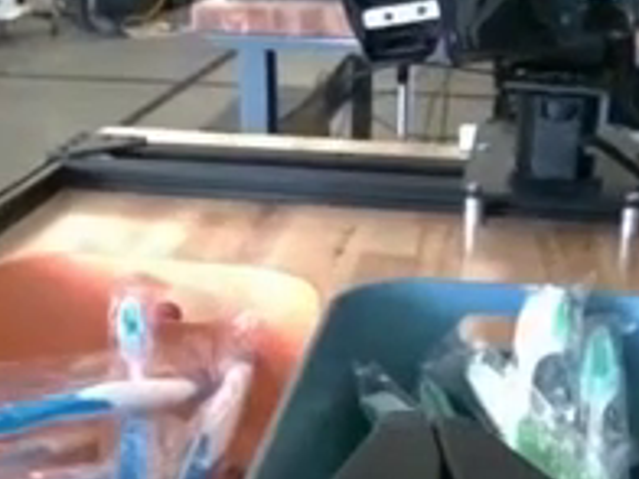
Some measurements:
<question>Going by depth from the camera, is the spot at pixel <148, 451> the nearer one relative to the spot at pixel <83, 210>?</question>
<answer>Yes.</answer>
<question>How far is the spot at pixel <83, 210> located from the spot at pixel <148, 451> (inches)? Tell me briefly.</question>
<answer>Just about 17.2 inches.</answer>
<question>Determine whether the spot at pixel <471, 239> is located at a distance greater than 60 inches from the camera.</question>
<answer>No.</answer>
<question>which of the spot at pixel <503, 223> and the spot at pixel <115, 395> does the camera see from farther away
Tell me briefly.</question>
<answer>I'd go with the spot at pixel <503, 223>.</answer>
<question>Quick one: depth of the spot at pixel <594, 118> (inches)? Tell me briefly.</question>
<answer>That's 29.4 inches.</answer>
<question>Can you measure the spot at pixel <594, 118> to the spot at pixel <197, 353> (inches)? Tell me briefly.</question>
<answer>Approximately 16.4 inches.</answer>
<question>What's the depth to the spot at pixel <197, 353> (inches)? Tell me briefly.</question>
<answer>Estimated at 17.2 inches.</answer>
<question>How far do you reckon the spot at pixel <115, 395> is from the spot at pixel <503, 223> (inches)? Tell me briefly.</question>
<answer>My estimate is 17.1 inches.</answer>
